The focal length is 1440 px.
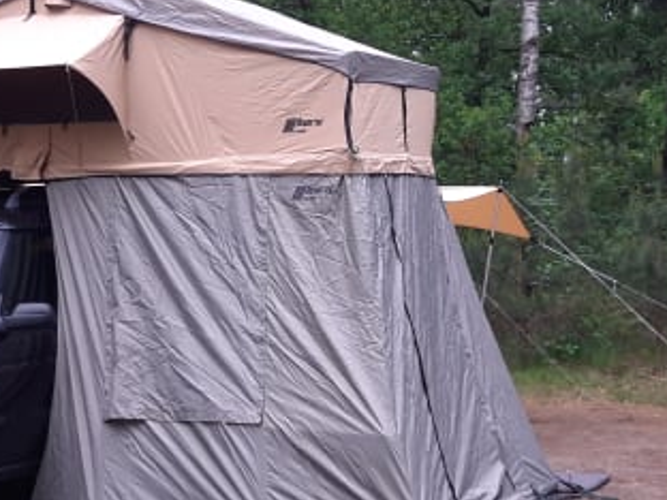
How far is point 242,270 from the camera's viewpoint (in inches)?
306

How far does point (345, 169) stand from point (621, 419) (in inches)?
244

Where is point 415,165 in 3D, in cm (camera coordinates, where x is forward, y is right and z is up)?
(833, 47, 49)

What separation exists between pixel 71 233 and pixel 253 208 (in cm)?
111

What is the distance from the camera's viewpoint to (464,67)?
87.1 ft

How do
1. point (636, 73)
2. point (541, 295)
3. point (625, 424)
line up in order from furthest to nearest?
point (636, 73) > point (541, 295) > point (625, 424)

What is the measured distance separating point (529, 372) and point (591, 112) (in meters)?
11.0

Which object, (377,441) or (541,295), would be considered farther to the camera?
(541,295)

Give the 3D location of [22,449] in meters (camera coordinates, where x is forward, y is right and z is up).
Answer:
(7.87, -1.73, -1.11)

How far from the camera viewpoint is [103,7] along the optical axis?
322 inches

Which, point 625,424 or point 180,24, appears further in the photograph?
point 625,424

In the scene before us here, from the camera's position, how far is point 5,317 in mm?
7696

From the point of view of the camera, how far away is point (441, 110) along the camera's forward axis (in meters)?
24.0

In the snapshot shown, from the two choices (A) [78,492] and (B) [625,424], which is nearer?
(A) [78,492]

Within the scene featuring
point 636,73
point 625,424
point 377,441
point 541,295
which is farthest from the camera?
point 636,73

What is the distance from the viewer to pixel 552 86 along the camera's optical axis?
2645 centimetres

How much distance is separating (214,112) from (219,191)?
443mm

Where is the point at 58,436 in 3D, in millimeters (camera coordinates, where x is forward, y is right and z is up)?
(7963, -1540, -1049)

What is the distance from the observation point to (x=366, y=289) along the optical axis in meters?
7.55

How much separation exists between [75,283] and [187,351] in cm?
78

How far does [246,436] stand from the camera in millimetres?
7642

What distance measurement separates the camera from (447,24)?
27469 mm

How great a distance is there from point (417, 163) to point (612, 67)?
1786 cm
